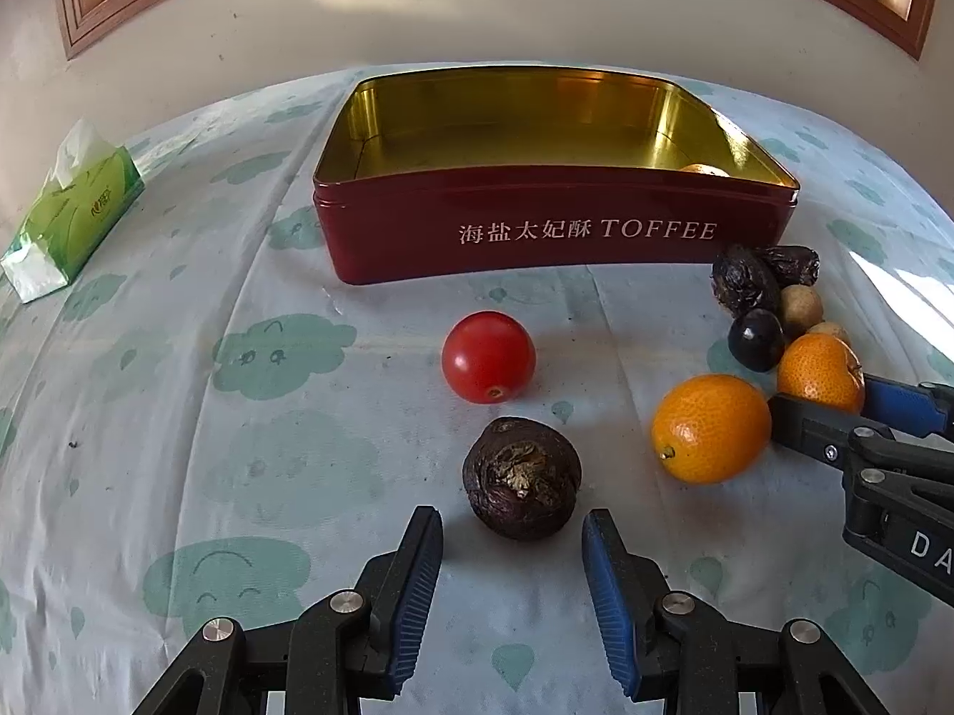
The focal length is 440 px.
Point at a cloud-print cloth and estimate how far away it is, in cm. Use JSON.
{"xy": [221, 463], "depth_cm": 13.6}
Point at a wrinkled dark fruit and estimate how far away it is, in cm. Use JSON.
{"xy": [522, 478], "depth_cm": 11.5}
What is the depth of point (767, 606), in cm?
11.4
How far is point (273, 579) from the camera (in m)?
0.116
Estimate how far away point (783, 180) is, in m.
0.181
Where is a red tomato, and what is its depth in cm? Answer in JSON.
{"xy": [487, 356], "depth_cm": 13.5}
